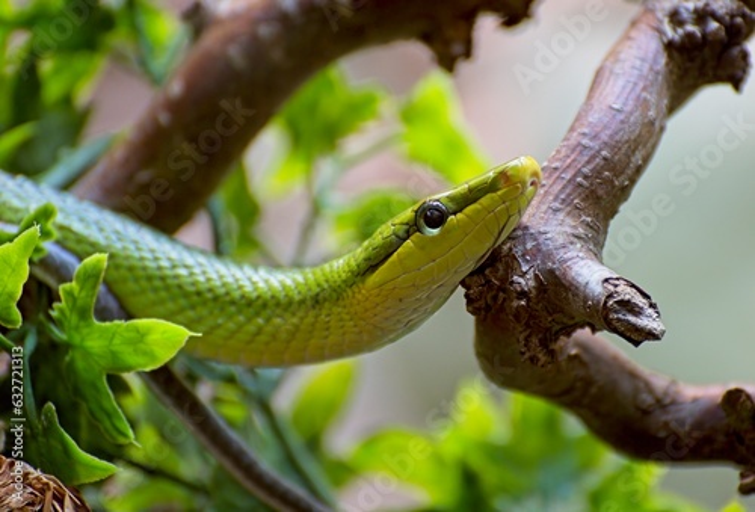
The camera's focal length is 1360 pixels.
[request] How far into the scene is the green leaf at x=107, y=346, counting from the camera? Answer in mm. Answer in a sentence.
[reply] It's roughly 276mm from the lens.
